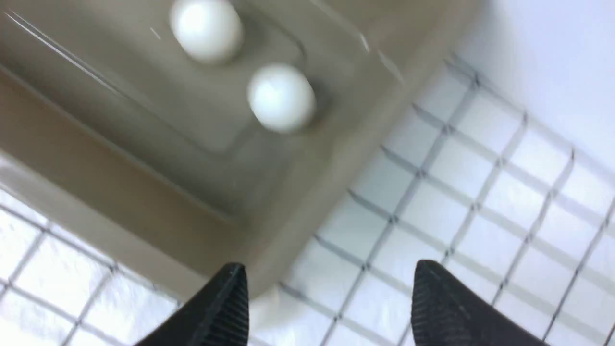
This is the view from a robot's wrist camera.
The depth of point 395,189 is three hundred six millimetres.
In this image, the depth of point 187,213 is roughly two hundred sixty millimetres.
The picture puts point 293,160 at a depth of two hundred ninety-one millimetres.
In camera coordinates, point 451,266 has a depth of three hundred ten millimetres.
Point 395,189 and point 451,266 are sixty-eight millimetres apart.
